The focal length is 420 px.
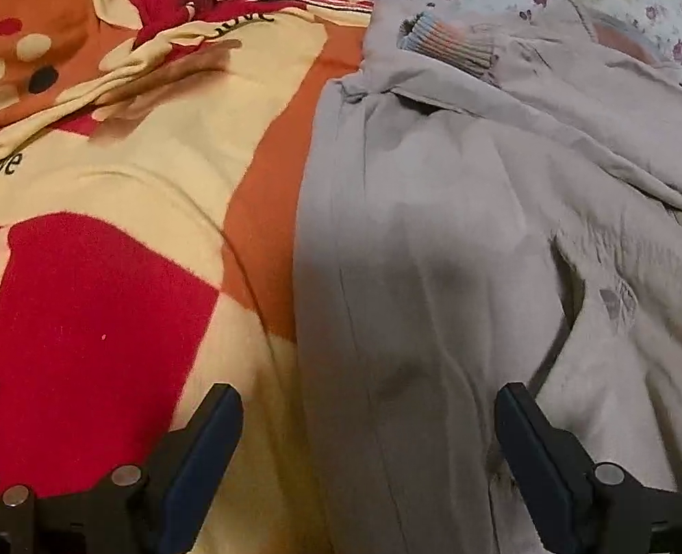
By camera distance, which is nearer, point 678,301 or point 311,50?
point 678,301

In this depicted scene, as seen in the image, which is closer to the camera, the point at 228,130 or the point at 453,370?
the point at 453,370

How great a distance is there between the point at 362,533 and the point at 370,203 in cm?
12.5

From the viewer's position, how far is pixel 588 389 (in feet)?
0.43

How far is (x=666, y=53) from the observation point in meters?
0.32

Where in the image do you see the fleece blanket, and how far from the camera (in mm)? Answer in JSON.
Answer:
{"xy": [68, 187], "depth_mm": 179}

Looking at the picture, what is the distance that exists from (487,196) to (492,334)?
0.07m

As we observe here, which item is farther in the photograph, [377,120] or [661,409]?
[377,120]

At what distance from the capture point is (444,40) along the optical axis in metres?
0.21

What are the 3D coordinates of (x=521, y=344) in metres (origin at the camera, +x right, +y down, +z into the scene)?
(0.066, 0.025, 0.144)

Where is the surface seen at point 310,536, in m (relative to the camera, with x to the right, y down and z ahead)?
(-0.012, 0.090, 0.127)

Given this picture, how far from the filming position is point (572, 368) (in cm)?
13.4

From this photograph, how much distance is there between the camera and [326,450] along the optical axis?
130mm

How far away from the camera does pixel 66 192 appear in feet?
0.58

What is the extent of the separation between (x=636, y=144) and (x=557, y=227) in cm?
9.6

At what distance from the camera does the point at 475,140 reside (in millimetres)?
183

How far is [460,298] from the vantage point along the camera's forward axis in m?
0.15

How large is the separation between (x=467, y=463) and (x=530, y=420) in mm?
39
